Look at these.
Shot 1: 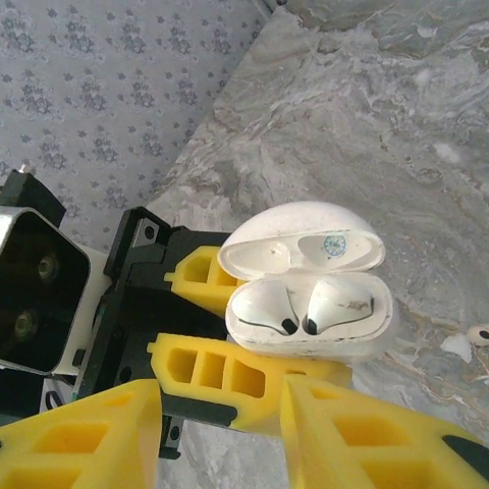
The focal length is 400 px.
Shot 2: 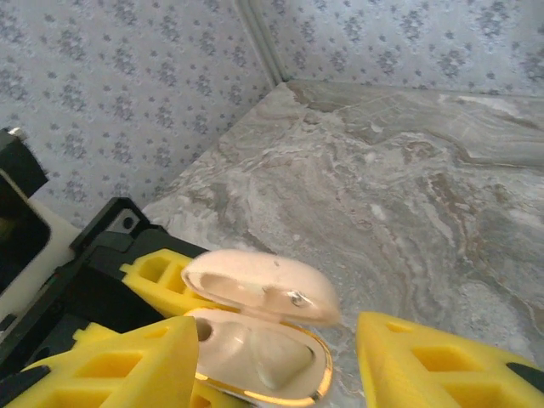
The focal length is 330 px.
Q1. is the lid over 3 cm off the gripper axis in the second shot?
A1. nope

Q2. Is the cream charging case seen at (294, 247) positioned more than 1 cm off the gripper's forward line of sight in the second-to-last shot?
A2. yep

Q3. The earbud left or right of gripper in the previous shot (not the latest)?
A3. right

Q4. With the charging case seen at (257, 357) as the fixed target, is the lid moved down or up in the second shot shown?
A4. down

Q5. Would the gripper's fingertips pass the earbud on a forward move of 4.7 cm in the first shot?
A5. yep

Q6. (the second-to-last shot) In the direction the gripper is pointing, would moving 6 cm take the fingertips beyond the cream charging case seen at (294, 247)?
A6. yep

